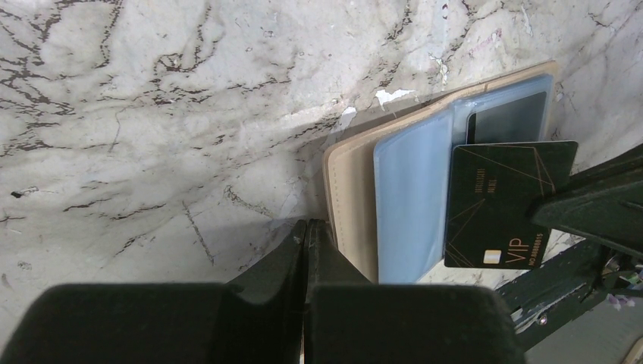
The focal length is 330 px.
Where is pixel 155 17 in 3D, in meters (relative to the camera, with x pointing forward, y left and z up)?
(0.097, 0.050, 0.050)

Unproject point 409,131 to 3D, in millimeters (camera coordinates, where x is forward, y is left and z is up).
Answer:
(137, -35, 23)

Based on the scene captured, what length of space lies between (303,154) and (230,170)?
3.1cm

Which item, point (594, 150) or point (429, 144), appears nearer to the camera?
point (429, 144)

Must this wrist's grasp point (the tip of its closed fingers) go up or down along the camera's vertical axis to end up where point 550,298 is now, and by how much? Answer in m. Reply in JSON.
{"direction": "down", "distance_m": 0.092}

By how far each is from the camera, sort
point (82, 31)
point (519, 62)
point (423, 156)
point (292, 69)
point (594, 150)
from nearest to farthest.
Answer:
point (82, 31) < point (292, 69) < point (423, 156) < point (519, 62) < point (594, 150)

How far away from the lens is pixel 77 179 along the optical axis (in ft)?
0.34

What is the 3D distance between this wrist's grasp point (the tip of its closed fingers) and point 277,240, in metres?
0.02

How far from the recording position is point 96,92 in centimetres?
9.8

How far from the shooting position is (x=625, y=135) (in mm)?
262

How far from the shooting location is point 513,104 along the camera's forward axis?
171 mm

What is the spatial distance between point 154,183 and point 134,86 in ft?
0.11

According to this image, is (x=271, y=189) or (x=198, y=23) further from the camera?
(x=271, y=189)

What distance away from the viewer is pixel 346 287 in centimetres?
3.4

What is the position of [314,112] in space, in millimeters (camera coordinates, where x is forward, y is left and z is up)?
(132, 4, 30)

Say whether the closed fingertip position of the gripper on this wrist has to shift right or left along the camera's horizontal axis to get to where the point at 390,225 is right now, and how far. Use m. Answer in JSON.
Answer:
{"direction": "right", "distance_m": 0.037}

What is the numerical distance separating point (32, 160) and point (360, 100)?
11.5 cm

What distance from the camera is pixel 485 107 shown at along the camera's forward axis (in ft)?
0.53

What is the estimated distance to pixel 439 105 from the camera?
0.504 feet

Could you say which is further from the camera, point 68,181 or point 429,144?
point 429,144

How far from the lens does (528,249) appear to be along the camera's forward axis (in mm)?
184

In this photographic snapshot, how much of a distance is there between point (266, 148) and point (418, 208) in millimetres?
79

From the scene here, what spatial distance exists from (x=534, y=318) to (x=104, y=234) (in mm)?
368

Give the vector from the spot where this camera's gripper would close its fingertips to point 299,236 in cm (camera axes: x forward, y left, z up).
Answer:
(-3.2, 0.2, 0.0)

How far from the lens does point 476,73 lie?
0.534 ft

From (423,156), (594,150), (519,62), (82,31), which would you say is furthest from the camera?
(594,150)

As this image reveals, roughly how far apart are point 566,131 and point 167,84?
0.24 meters
